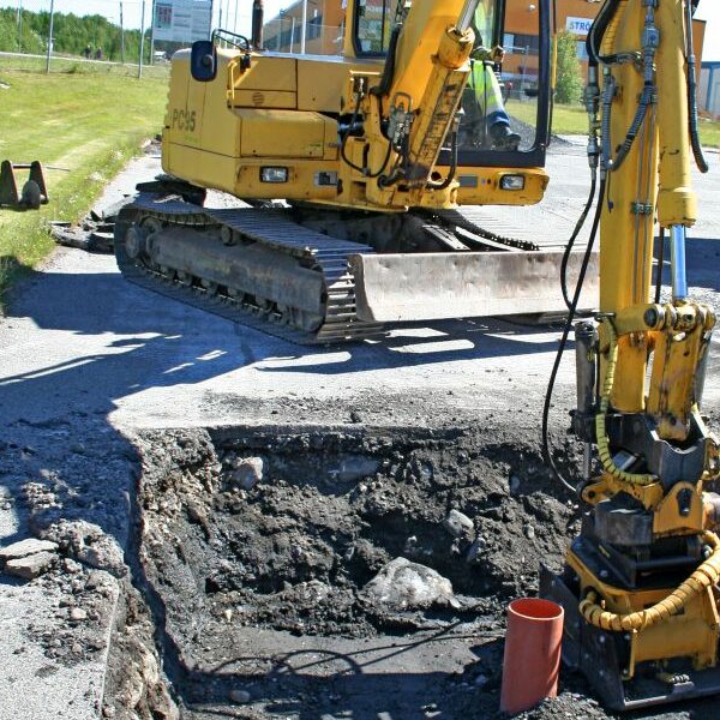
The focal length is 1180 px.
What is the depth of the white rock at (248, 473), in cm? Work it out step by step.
Edge pixels: (229, 474), (263, 474)
Real size ≈ 18.5 cm
Size in the image = 263 − 229 = 34 px
Depth = focal length × real size / size in the image = 1180 × 18.5 / 34 = 642.1 cm
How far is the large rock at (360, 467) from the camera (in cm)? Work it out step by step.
Edge pixels: (338, 469), (377, 469)
Real size ≈ 22.2 cm
Size in the image = 377 − 338 = 39 px
Depth = focal length × real size / size in the image = 1180 × 22.2 / 39 = 671.7 cm
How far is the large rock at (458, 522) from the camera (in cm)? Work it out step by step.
Edge pixels: (445, 524), (474, 524)
Real size ≈ 16.3 cm
Size in the image = 474 − 445 = 29 px
Depth = focal length × real size / size in the image = 1180 × 16.3 / 29 = 663.2 cm
